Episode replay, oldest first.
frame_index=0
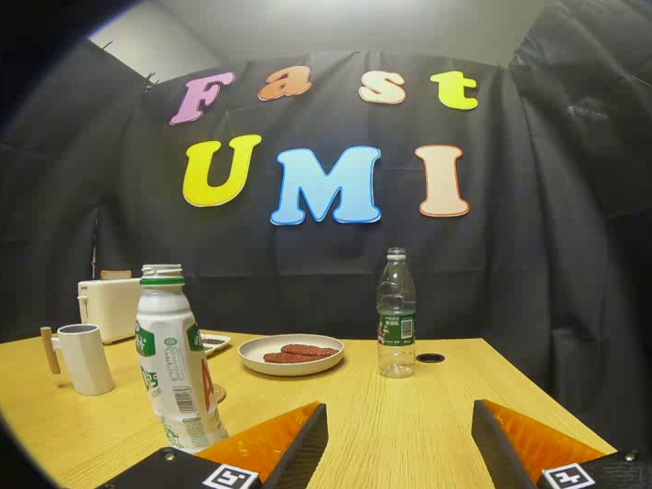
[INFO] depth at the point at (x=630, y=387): 35cm
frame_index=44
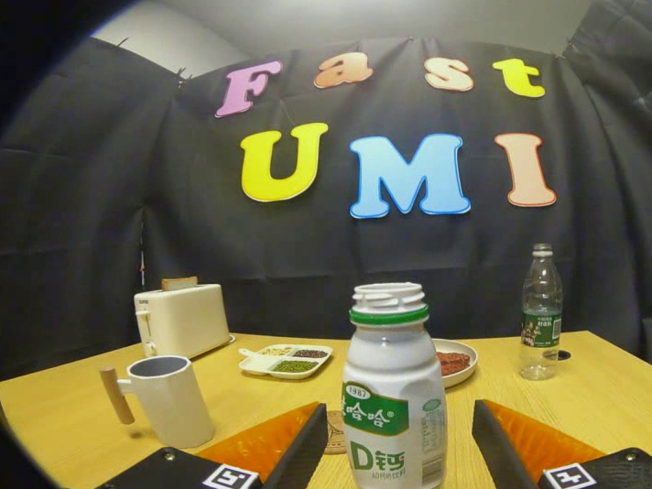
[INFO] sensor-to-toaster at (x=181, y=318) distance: 58cm
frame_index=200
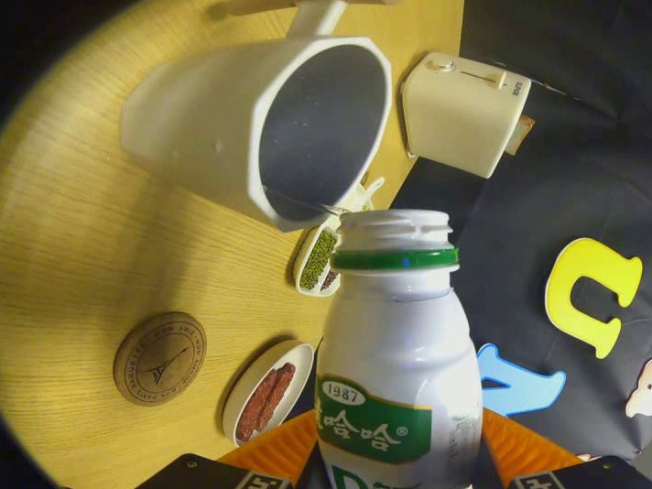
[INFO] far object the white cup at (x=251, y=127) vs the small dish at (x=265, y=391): The small dish
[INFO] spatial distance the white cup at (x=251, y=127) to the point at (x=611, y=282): 93cm
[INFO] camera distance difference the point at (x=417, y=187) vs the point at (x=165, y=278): 53cm
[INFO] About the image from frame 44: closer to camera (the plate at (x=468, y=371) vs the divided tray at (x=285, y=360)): The plate
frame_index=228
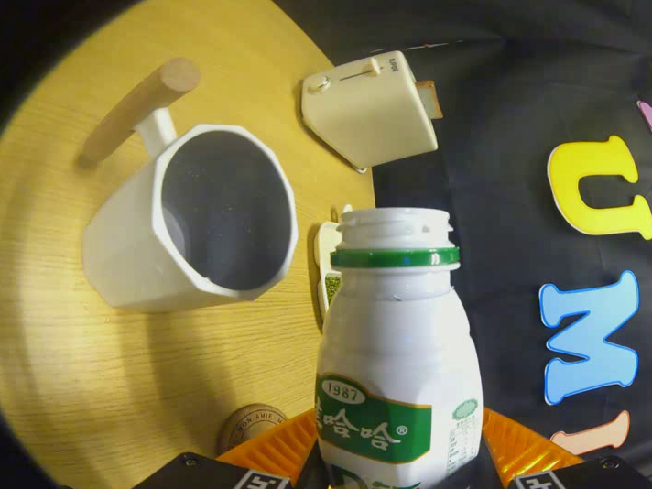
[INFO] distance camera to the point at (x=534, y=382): 52cm
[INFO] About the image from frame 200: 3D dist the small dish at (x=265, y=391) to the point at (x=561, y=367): 73cm
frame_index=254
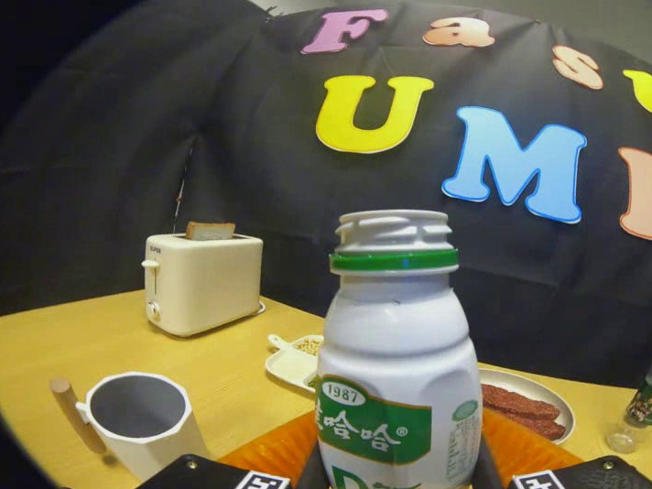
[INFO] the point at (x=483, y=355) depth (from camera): 60cm
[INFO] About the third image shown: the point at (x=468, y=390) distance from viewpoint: 7cm
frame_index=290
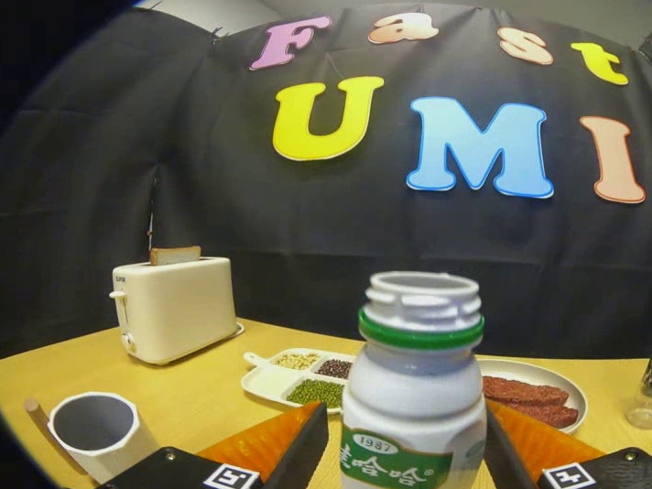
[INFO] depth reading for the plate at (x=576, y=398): 20cm
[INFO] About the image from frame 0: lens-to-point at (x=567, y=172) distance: 65cm
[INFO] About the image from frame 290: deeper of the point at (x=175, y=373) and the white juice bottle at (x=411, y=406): The point at (x=175, y=373)
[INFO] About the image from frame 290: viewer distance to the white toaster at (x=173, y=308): 43cm
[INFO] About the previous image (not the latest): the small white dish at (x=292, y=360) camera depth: 40cm
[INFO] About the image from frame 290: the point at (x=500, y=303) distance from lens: 57cm
